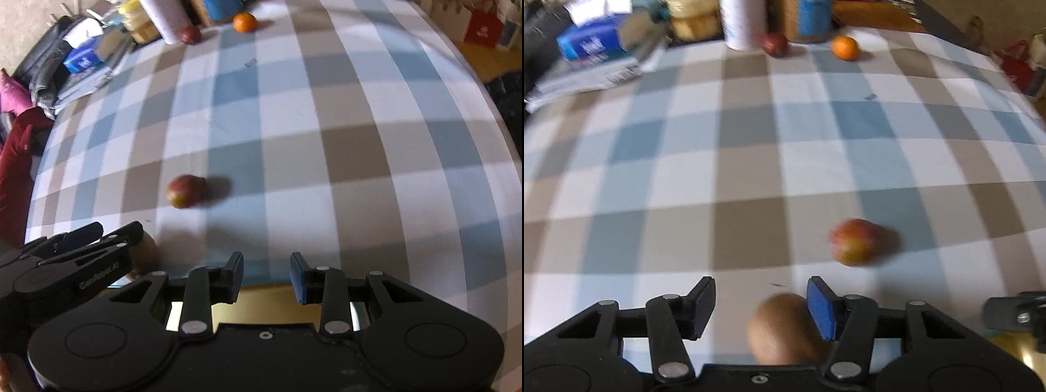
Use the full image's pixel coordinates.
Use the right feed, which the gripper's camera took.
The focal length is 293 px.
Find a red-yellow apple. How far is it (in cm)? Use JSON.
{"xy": [855, 241], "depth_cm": 19.8}
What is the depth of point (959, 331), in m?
0.070
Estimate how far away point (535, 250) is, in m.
0.249
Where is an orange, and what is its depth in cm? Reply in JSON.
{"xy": [845, 48], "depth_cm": 35.3}
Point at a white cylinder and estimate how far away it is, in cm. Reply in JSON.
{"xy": [739, 2], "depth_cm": 33.3}
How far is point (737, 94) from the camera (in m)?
0.340
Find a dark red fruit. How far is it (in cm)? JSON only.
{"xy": [774, 44], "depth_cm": 36.1}
